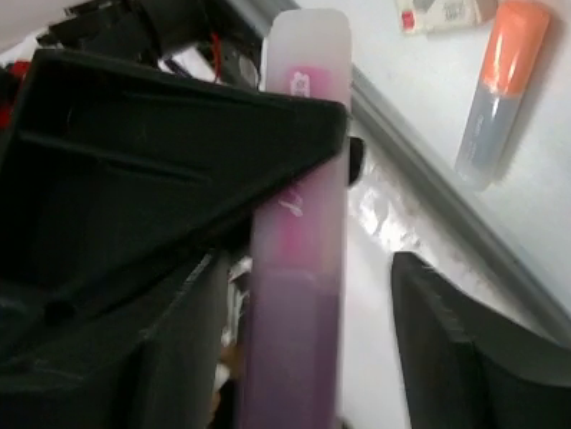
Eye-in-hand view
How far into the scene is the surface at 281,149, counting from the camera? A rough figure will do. 13 cm
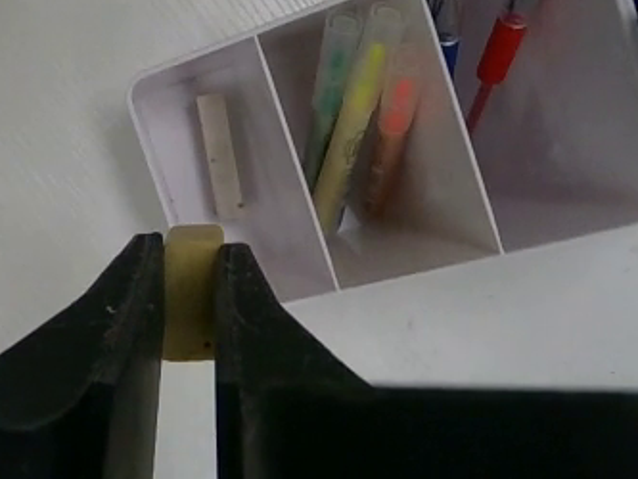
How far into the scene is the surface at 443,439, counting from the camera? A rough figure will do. 3 cm
